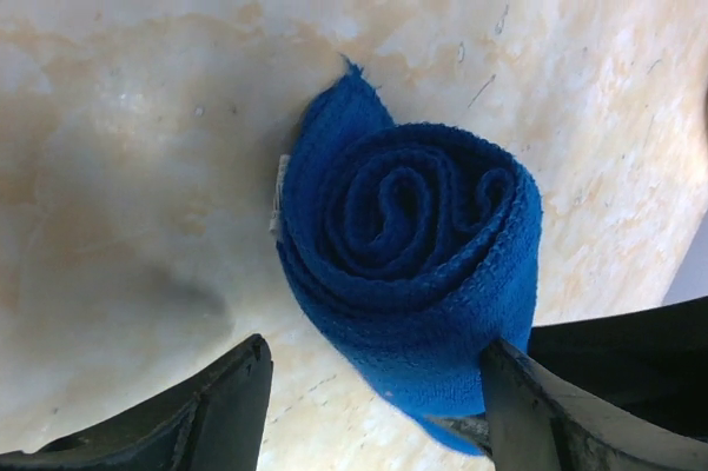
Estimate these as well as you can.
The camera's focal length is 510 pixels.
What depth does the camera see the blue towel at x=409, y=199 at (inches)? 5.5 inches
how far is the blue towel off the gripper centerline, left or right (inches)? right: 0.4 inches
